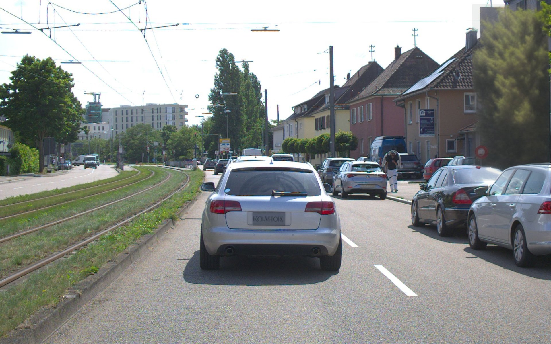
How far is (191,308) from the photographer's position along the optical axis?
382 inches

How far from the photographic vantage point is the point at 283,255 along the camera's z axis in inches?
459

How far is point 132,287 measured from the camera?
1128 centimetres

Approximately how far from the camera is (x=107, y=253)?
44.3 ft

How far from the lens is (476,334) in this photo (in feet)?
28.1

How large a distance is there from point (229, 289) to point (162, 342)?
3.21 m

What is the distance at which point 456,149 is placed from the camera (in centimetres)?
6180

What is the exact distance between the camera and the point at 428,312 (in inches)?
383

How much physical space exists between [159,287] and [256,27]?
1831 inches

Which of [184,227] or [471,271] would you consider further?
[184,227]

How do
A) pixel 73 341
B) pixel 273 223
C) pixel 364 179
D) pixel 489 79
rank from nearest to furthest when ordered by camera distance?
pixel 73 341
pixel 273 223
pixel 364 179
pixel 489 79

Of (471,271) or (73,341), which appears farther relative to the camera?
(471,271)

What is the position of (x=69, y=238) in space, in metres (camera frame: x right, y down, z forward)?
(-3.37, 1.16, 16.28)

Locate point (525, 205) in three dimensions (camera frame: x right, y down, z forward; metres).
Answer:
(3.64, 0.53, 14.22)

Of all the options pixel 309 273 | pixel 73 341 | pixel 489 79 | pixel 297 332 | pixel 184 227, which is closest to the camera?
pixel 73 341

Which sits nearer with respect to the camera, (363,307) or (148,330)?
(148,330)

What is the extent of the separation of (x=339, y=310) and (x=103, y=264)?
11.3 ft

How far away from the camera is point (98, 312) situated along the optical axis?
9.49m

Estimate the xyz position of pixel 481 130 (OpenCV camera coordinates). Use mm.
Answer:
(11969, -2147, 56520)

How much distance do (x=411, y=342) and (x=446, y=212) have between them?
11524 mm

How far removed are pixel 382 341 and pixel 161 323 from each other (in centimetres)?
208

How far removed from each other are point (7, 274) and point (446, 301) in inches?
202

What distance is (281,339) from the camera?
324 inches
